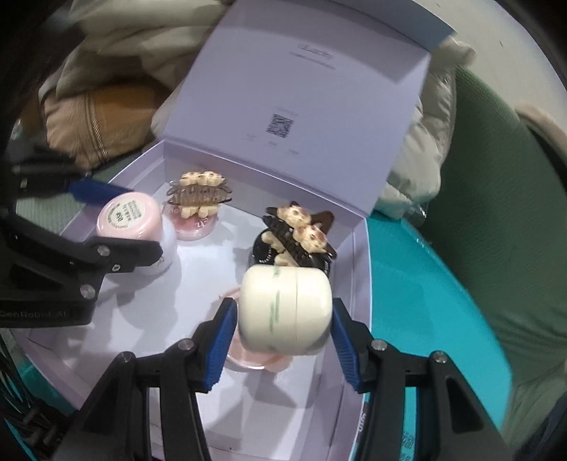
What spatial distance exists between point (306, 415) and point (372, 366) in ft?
0.344

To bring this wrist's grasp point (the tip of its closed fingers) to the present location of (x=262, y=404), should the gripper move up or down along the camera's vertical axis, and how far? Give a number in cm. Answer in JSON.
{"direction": "down", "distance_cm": 7.9}

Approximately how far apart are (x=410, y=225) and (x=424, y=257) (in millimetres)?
67

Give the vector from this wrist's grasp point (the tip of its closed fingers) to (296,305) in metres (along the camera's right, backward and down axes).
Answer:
(0.006, 0.029, -0.008)

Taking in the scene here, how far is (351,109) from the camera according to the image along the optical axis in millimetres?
162

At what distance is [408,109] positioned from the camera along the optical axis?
15.6cm

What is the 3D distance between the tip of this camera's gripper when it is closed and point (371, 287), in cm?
6.8

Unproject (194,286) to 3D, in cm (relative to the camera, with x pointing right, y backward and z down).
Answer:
(-7.0, -16.5, 3.3)

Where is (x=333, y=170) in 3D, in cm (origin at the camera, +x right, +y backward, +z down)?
(4.7, -18.5, -6.7)

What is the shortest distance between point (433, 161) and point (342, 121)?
0.644ft

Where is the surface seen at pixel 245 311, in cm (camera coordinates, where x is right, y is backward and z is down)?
(-1.7, -10.0, 3.2)

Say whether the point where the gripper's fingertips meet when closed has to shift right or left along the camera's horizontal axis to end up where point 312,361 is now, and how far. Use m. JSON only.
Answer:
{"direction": "right", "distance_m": 0.024}

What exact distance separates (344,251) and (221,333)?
0.159 meters

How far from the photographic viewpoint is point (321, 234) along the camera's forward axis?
0.460 ft

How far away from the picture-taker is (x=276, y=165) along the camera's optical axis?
0.186m

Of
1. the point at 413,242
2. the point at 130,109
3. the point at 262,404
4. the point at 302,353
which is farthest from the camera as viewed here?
the point at 413,242

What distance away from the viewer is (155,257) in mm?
123

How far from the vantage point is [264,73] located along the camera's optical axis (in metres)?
0.153

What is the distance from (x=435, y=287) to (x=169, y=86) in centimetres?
47.5

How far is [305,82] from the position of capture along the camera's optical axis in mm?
155

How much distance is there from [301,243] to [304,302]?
46mm

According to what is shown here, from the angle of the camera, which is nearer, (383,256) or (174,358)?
(174,358)

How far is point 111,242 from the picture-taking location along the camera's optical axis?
3.45 inches

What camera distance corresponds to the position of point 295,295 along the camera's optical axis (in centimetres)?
10.2

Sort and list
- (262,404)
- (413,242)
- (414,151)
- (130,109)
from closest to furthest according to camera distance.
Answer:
(262,404) < (130,109) < (414,151) < (413,242)
